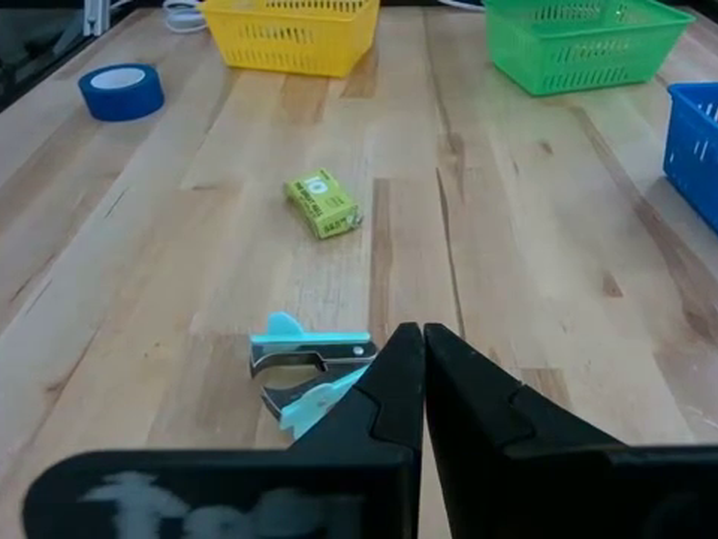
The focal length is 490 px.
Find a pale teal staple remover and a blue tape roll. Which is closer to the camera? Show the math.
Pale teal staple remover: pixel (338, 352), depth ~ 20.7 cm
Blue tape roll: pixel (123, 95), depth ~ 38.9 cm
Comparison: 20.7 < 38.9
Closer: pale teal staple remover
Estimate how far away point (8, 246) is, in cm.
28.1
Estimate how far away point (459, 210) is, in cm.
30.6
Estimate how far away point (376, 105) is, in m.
0.41
